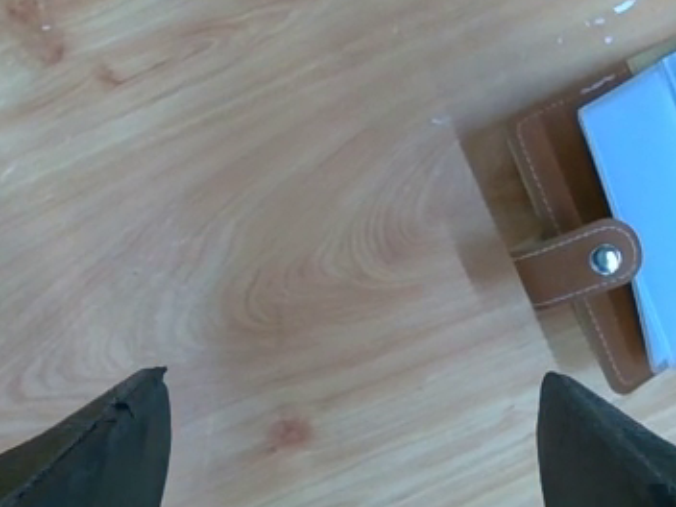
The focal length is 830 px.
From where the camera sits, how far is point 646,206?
0.28 meters

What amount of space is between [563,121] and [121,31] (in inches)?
6.06

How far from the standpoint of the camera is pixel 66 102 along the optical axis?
29.2 cm

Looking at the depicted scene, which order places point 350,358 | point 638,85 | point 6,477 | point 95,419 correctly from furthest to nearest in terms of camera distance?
1. point 350,358
2. point 638,85
3. point 95,419
4. point 6,477

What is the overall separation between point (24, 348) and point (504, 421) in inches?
6.93

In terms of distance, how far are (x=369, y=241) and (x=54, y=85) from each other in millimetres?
122

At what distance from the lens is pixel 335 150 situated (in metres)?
0.30

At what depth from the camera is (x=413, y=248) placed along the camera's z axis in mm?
301

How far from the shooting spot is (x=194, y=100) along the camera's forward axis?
0.29 metres

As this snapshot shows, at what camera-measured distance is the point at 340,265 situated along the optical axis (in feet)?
0.98

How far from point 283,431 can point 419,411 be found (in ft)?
0.17

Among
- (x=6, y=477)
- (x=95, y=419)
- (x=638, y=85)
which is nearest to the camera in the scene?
(x=6, y=477)

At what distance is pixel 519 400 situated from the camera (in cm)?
30.7

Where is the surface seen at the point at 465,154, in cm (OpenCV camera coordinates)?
(4.6, -3.5, 30.1)

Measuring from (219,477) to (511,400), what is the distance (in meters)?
0.11

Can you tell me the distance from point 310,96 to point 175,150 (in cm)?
5.1

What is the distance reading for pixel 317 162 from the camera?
0.30 m

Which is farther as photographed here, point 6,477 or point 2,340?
point 2,340

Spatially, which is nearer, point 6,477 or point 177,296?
point 6,477

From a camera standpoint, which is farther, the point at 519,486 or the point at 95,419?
the point at 519,486

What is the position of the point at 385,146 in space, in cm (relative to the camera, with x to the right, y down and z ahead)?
(1.7, -3.8, 29.9)

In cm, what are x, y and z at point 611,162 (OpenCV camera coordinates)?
(8.9, -2.9, 26.8)

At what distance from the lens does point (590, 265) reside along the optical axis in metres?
0.26
